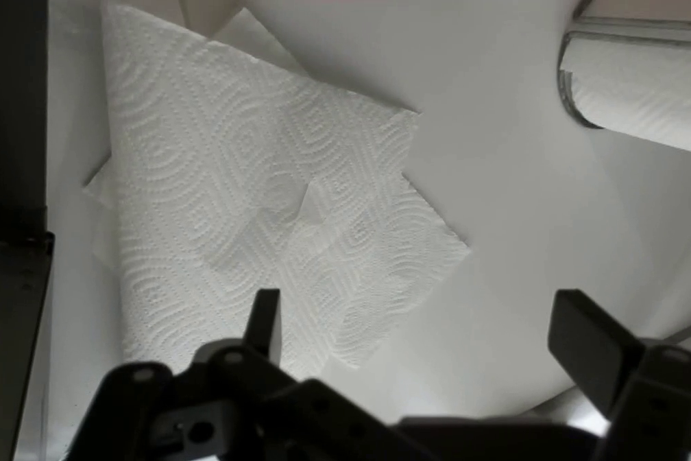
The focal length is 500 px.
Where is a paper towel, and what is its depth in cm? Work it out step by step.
Location: (266, 171)
Endpoints: (113, 195), (409, 183)
Size in pixels = sqrt((409 - 113)**2 + (195 - 183)**2) = 296 px
True size ~ 21.5 cm
Distance from the camera = focal length * true size / size in pixels = 500 * 21.5 / 296 = 36.3 cm
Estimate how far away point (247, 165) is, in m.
0.344
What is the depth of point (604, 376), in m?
0.132
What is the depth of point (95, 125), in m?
0.304
